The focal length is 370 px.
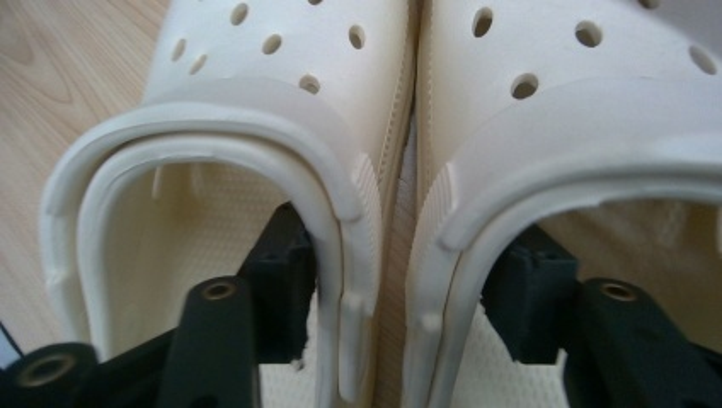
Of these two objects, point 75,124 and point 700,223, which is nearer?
point 700,223

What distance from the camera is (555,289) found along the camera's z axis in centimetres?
7.0

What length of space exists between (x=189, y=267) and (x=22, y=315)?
3.94 inches

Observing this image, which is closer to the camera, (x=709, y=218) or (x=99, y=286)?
(x=99, y=286)

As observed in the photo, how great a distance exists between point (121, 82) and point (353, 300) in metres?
0.19

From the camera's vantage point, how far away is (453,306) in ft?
0.26

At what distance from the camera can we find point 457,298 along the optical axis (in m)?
0.08

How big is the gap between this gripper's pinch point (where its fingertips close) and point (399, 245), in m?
0.05

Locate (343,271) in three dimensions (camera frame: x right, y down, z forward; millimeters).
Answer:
(-4, 16, 86)

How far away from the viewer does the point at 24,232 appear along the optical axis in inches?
7.54

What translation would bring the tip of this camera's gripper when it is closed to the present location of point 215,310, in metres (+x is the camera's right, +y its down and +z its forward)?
(-0.034, 0.012, -0.049)

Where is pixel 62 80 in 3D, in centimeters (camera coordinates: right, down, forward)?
(-16.5, -6.8, 20.3)

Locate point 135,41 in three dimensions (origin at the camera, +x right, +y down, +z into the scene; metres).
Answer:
(-0.123, -0.089, 0.201)

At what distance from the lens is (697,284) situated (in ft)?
0.46

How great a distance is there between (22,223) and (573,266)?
249 mm

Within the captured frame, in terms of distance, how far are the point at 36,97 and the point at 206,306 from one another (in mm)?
221

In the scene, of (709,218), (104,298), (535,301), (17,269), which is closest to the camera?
(535,301)

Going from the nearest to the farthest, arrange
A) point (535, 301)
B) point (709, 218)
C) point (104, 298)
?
point (535, 301)
point (104, 298)
point (709, 218)

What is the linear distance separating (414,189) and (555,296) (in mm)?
100

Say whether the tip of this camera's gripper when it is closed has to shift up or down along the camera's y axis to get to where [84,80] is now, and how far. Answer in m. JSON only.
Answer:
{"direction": "up", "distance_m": 0.074}

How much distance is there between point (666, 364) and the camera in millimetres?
51

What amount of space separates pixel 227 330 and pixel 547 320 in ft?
0.19

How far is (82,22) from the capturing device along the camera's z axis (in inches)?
8.18

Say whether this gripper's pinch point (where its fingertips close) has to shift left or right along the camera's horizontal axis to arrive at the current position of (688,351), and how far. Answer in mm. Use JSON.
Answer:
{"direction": "right", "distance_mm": 39}

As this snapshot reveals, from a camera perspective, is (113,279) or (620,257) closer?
(113,279)

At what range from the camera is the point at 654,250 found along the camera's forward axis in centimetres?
14.7

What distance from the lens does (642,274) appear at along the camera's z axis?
0.15 metres
